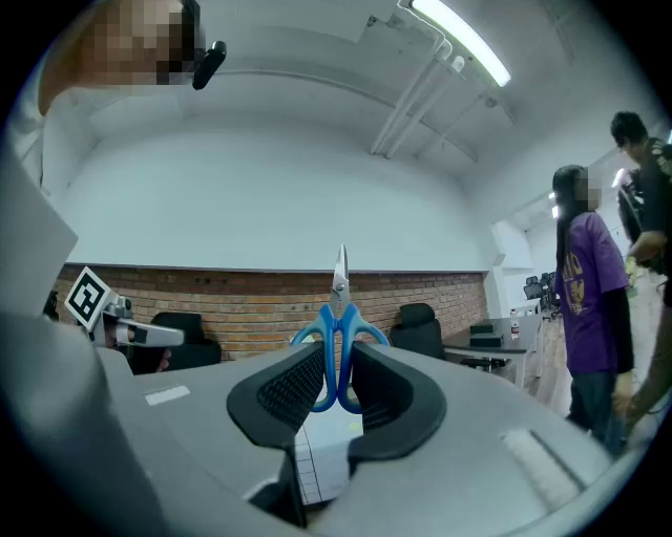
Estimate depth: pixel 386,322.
Around 3.8 feet.
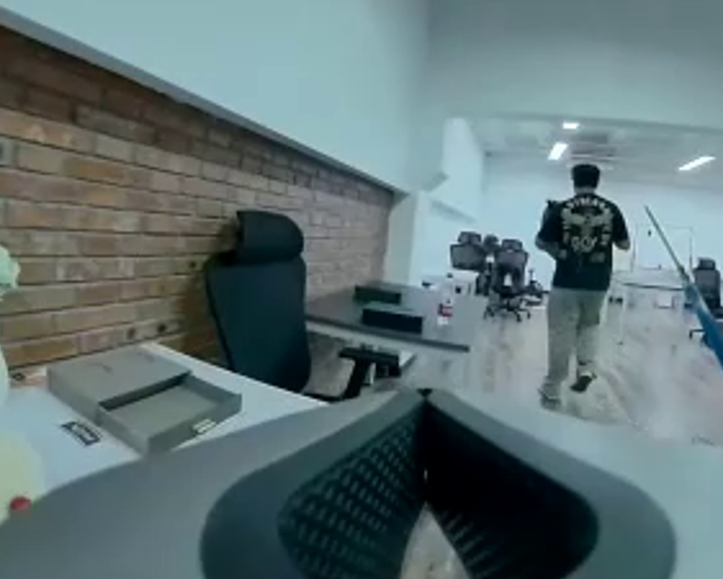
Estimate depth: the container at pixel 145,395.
Around 2.4 feet.
